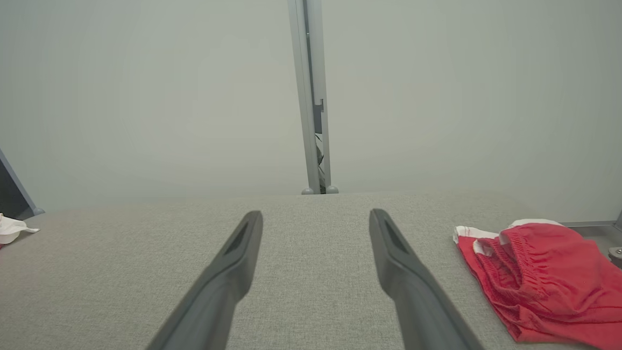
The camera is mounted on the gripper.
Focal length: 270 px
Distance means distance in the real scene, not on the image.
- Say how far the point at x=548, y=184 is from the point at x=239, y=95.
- 36.3 inches
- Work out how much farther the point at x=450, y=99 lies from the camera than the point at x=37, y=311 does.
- 15.7 inches
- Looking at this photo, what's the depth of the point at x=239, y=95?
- 28.5 inches
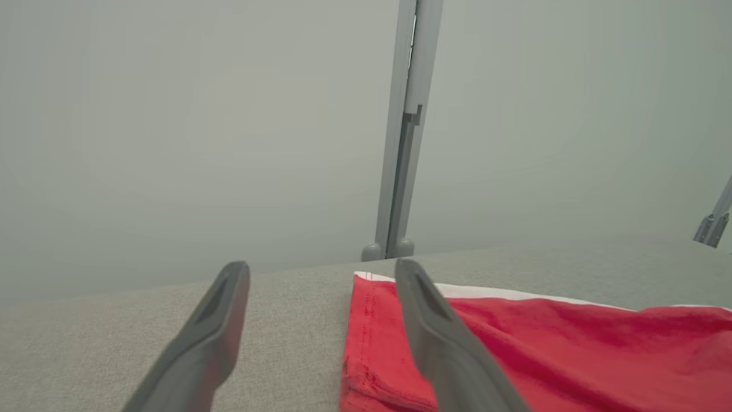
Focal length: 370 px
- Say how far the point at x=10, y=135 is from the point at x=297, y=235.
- 17.4 inches
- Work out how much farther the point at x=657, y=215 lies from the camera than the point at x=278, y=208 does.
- 14.9 inches
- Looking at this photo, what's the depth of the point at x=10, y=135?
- 17.5 inches
